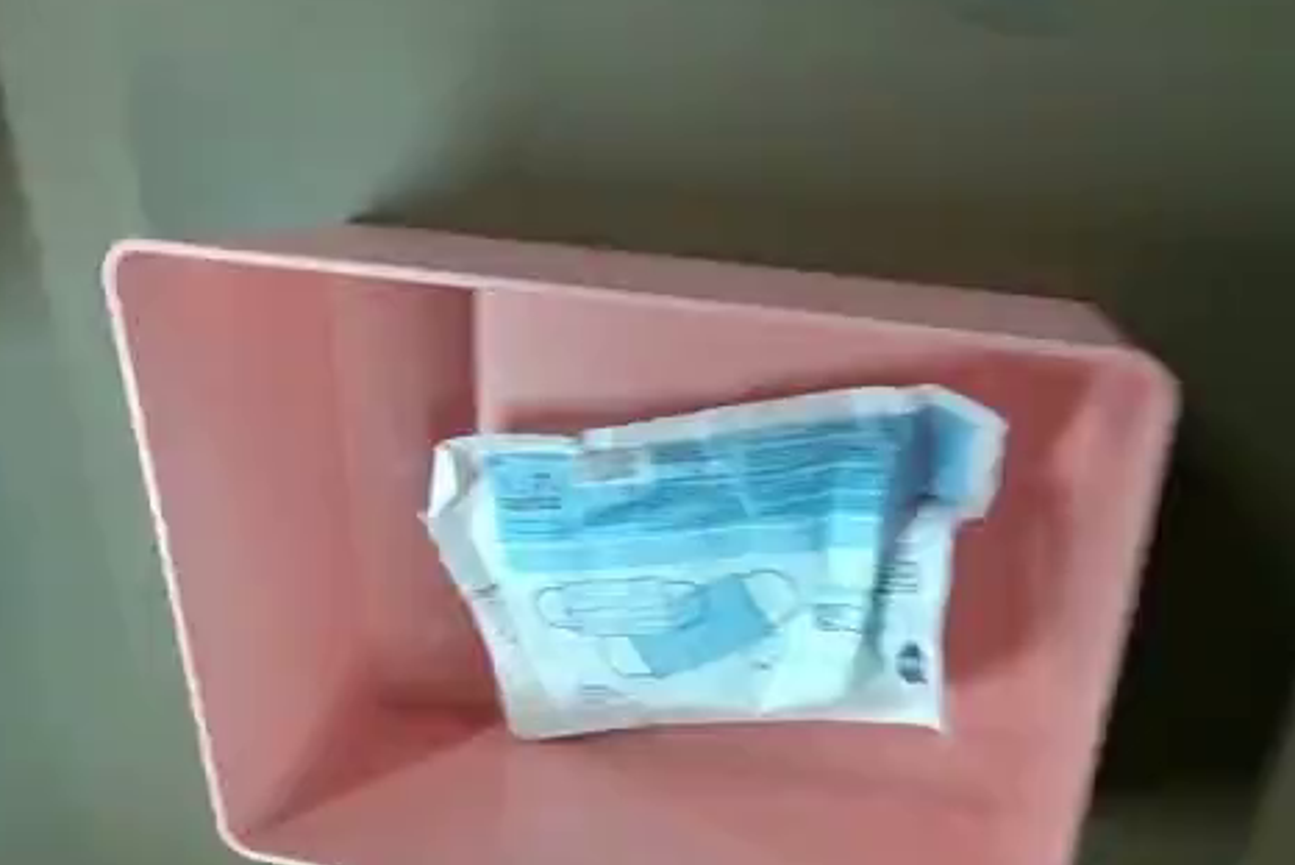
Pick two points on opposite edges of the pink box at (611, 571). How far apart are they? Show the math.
Actual span ≈ 32.1 cm
Edge pixels: (149, 479), (1116, 672)
Apparent span = √((1116 − 149)² + (672 − 479)²) = 986 px
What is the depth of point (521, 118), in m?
0.389
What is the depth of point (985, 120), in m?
0.361
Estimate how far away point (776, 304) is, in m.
0.306
